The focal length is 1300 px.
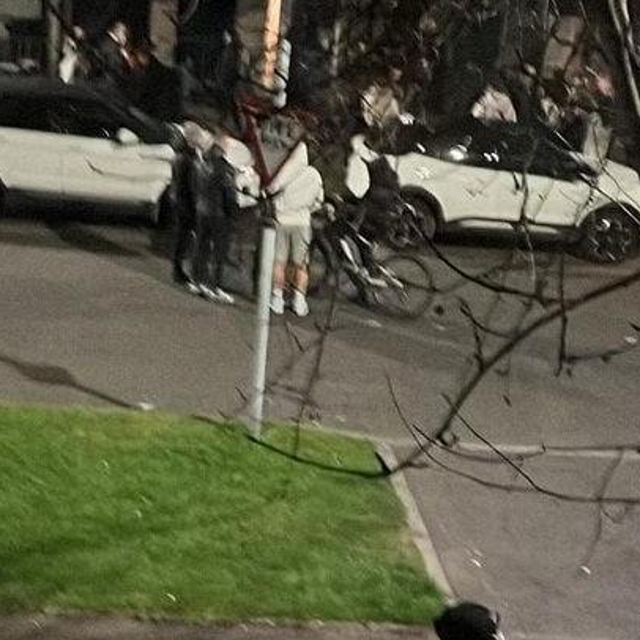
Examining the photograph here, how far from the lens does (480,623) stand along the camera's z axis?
431cm

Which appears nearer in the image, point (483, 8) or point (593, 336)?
point (483, 8)

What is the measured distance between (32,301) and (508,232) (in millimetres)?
6556

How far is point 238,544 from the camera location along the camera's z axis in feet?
24.5

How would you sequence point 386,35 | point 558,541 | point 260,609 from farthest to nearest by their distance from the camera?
point 558,541
point 260,609
point 386,35

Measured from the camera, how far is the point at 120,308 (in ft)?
41.0

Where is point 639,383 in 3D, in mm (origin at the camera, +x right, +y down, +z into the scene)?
(2830, 572, 11726)

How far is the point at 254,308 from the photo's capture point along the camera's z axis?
12778 millimetres

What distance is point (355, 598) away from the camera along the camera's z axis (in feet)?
22.8

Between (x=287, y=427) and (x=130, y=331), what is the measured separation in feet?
9.31

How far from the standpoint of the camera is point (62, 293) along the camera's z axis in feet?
42.0

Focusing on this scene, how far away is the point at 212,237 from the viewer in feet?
43.0

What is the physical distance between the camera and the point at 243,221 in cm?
1382

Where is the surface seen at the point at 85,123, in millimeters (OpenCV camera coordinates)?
(-2711, -2268, 15126)

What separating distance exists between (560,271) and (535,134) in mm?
1688

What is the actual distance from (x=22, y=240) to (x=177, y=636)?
9.11 meters

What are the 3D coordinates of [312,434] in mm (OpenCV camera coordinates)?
(-52, 827, 9407)

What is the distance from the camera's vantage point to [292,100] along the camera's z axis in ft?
16.9

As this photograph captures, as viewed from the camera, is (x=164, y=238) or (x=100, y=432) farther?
(x=164, y=238)

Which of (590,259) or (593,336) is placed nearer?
(590,259)

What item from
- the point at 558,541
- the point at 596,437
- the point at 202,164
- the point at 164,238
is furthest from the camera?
the point at 164,238

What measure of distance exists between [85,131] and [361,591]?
938 cm

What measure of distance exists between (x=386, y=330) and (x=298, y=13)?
10.1 feet
